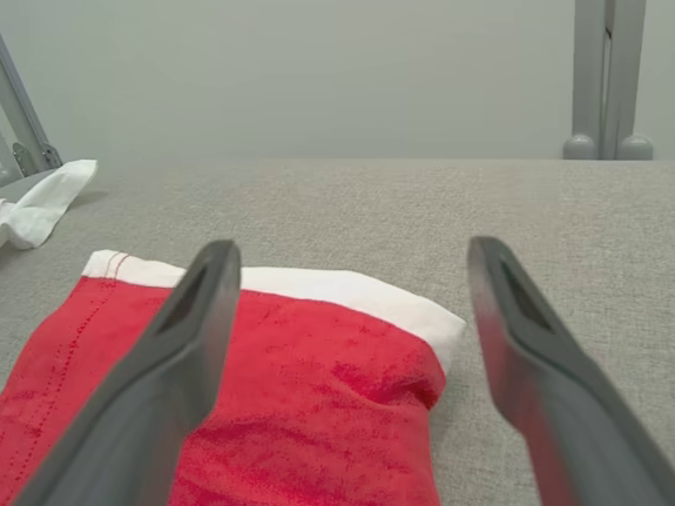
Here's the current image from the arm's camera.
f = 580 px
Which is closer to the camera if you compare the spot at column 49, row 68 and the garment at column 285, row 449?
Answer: garment at column 285, row 449
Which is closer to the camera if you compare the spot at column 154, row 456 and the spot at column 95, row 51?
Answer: spot at column 154, row 456
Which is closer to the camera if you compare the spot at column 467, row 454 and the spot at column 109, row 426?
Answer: spot at column 109, row 426
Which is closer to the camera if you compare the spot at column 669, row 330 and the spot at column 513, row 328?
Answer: spot at column 513, row 328
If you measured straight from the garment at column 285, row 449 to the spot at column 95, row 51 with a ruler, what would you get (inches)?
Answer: 37.2
